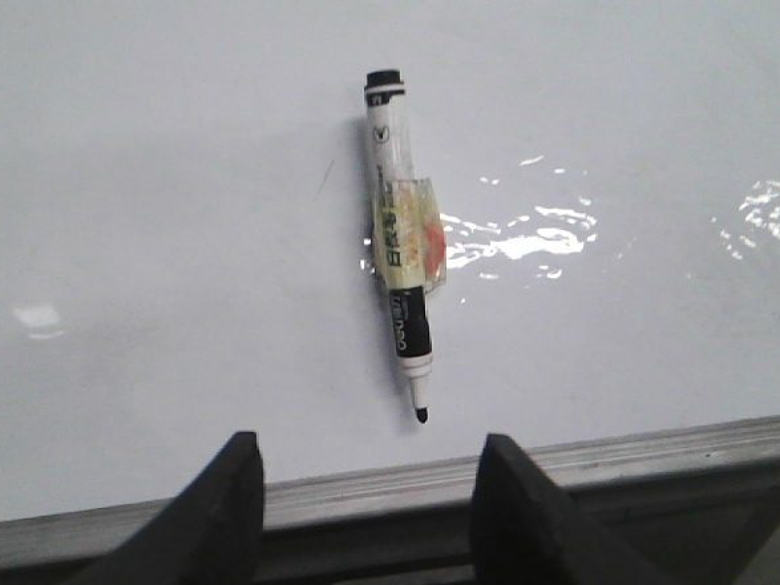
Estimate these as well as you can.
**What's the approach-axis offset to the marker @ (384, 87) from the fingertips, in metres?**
0.148 metres

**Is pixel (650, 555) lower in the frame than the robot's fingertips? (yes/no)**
yes

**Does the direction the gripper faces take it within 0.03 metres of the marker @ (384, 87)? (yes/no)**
no

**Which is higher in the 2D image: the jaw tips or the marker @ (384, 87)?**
the marker @ (384, 87)

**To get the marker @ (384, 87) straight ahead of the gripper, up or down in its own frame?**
up

